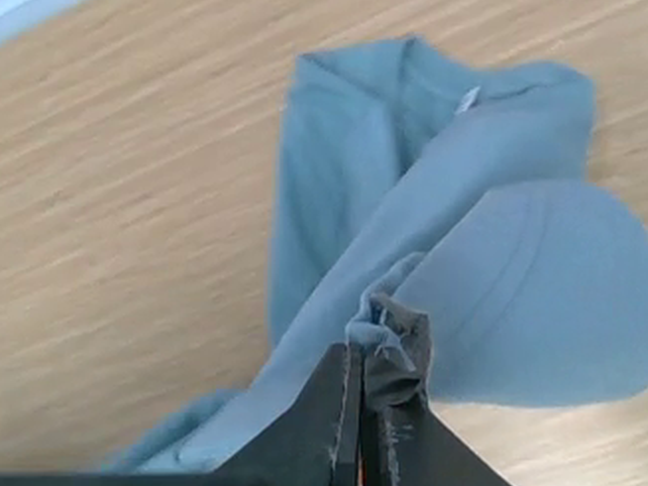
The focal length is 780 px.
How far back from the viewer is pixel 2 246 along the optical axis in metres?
0.689

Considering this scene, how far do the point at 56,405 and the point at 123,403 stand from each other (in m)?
0.065

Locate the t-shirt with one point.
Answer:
(534, 290)

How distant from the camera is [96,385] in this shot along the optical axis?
2.083 ft

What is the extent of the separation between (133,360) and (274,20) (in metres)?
0.292

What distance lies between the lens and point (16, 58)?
715mm

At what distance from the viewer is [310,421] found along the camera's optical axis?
0.331ft

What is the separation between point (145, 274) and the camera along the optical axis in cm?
63.3

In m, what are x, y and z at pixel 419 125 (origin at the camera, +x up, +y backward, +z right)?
(0.084, -0.557, 0.069)

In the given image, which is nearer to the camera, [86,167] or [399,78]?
[399,78]

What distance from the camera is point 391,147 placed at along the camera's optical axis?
1.809 ft

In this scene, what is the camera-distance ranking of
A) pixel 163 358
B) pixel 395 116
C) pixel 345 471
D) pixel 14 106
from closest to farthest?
pixel 345 471
pixel 395 116
pixel 163 358
pixel 14 106

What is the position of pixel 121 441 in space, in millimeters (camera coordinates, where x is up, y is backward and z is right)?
(-157, -619, -159)

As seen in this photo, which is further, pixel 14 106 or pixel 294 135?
pixel 14 106

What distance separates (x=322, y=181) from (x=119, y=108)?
0.203 metres

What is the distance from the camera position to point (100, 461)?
62.4 centimetres

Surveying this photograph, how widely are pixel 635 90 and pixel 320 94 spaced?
226 millimetres

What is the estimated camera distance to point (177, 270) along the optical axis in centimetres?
62.4
